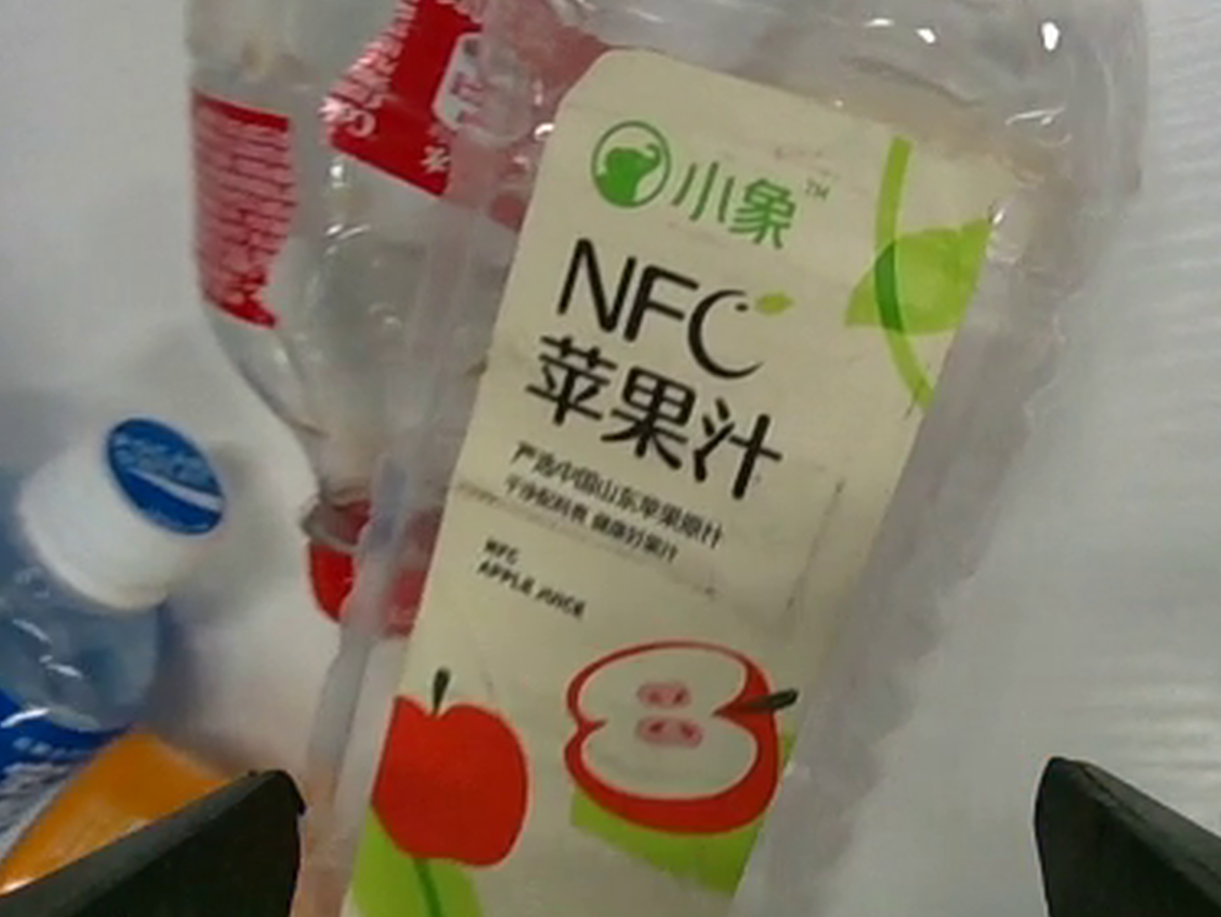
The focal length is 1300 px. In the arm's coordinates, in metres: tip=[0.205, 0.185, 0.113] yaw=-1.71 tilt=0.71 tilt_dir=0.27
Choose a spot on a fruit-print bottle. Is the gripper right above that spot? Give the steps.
Fruit-print bottle: pixel (674, 559)
Spot straight below the gripper: (697, 770)
Offset right in the image ≈ -0.002 m
Offset up in the image ≈ 0.027 m
Image right, in the arm's axes = (cos(yaw), sin(yaw)) = (cos(-1.71), sin(-1.71)) = (-0.139, -0.990)
Image up, in the arm's axes = (-sin(yaw), cos(yaw)) = (0.990, -0.139)
Move = offset right * image right + offset up * image up = -0.002 * (-0.139, -0.990) + 0.027 * (0.990, -0.139) = (0.027, -0.002) m
New position = tip + move = (0.205, 0.185) + (0.027, -0.002) = (0.232, 0.183) m
Length of the move = sqrt(0.027^2 + (-0.002)^2) = 0.027 m
Lined up (within 0.02 m)? 0.027 >= 0.02, so no
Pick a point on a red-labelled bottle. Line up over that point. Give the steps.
Red-labelled bottle: pixel (364, 135)
Spot straight below the gripper: (697, 770)
Offset right in the image ≈ -0.054 m
Offset up in the image ≈ 0.079 m
Image right, in the arm's axes = (cos(yaw), sin(yaw)) = (cos(-1.71), sin(-1.71)) = (-0.139, -0.990)
Image up, in the arm's axes = (-sin(yaw), cos(yaw)) = (0.990, -0.139)
Move = offset right * image right + offset up * image up = -0.054 * (-0.139, -0.990) + 0.079 * (0.990, -0.139) = (0.086, 0.042) m
New position = tip + move = (0.205, 0.185) + (0.086, 0.042) = (0.291, 0.227) m
Length of the move = sqrt(0.086^2 + 0.042^2) = 0.096 m
Lined up before the move (within 0.02 m)? 0.096 >= 0.02, so no
